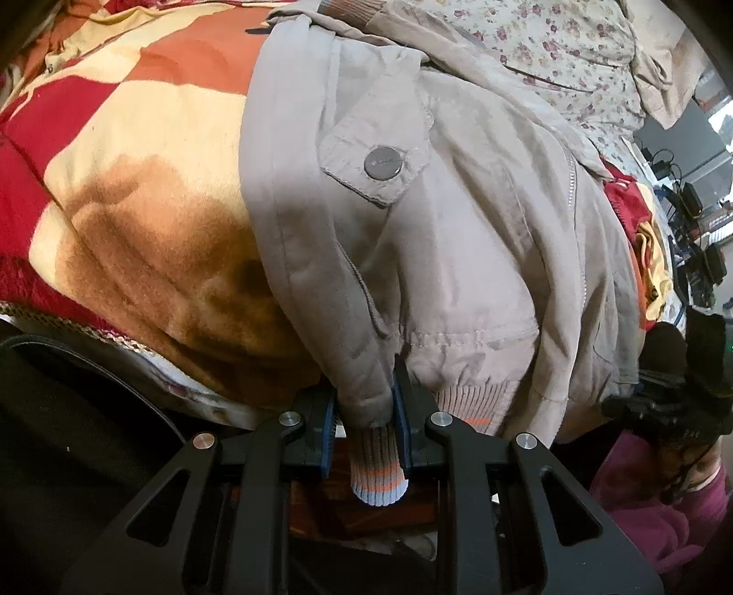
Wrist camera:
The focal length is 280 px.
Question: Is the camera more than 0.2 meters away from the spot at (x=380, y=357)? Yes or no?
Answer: No.

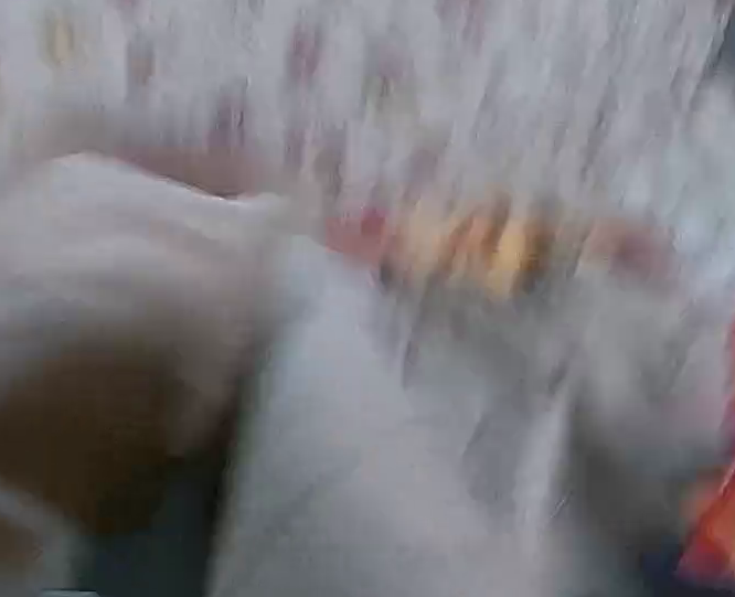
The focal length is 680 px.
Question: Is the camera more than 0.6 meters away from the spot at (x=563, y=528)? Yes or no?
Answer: No.

